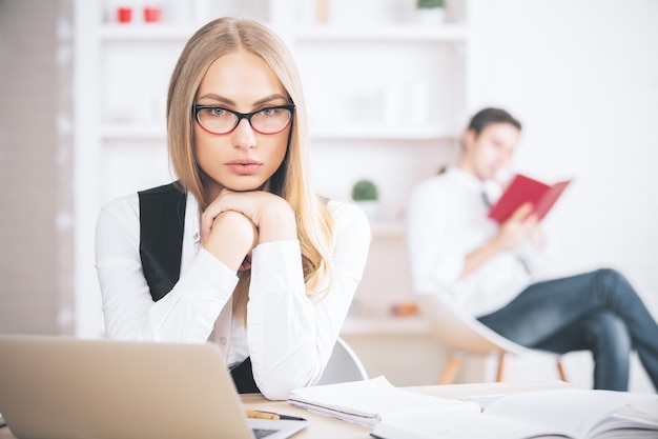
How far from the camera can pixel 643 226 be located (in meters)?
3.75

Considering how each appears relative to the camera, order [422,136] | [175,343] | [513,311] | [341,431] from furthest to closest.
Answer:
[422,136]
[513,311]
[341,431]
[175,343]

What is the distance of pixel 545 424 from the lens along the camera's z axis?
84 centimetres

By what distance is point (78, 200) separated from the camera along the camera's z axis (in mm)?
3332

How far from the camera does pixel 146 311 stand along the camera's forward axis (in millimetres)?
1290

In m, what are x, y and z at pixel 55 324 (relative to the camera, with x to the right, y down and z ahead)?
(-1.48, 0.57, 3.97)

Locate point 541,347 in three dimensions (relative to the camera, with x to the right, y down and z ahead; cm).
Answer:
(84, 51, 290)

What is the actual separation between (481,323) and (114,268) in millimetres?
1940

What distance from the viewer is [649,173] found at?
3.77 m

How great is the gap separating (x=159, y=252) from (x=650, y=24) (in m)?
3.30

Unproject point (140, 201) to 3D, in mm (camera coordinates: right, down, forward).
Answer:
(-370, -35, 1438)

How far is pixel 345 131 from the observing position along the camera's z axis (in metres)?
3.47

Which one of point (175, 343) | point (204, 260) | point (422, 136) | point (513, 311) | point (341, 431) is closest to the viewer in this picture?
point (175, 343)

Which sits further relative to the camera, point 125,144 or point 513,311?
point 125,144

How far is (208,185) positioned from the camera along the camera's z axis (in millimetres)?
1531

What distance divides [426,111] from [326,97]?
0.51m

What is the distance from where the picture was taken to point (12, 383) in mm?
821

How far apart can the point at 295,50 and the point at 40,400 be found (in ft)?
9.67

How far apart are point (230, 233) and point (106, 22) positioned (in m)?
2.70

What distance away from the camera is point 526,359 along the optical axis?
148 inches

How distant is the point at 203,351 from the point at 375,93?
10.2 feet

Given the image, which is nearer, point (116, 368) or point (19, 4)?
point (116, 368)

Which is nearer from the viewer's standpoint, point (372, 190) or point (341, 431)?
point (341, 431)
